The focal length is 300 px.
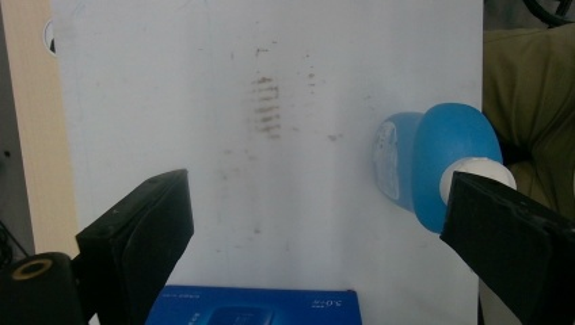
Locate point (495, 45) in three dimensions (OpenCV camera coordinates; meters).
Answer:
(0.300, -0.170, 0.422)

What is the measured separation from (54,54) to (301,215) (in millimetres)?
385

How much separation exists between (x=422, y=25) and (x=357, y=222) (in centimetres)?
23.2

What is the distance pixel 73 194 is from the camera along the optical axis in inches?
15.54

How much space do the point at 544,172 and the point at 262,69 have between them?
45.4cm

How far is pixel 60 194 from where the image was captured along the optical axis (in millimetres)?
402

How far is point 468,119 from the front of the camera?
17.4 centimetres

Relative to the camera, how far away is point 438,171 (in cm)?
16.6

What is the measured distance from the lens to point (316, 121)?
34.1 cm

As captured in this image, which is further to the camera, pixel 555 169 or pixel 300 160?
pixel 555 169

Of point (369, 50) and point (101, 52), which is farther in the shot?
point (101, 52)

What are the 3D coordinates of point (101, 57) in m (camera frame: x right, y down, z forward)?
(-0.233, -0.131, 0.363)

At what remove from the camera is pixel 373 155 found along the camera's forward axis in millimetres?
333

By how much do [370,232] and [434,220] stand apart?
0.586 ft

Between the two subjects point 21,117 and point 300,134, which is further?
point 21,117

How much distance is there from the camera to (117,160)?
0.38 metres

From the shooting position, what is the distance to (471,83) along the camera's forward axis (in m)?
0.32

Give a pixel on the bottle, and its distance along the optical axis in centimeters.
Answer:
(433, 163), 17.0 centimeters
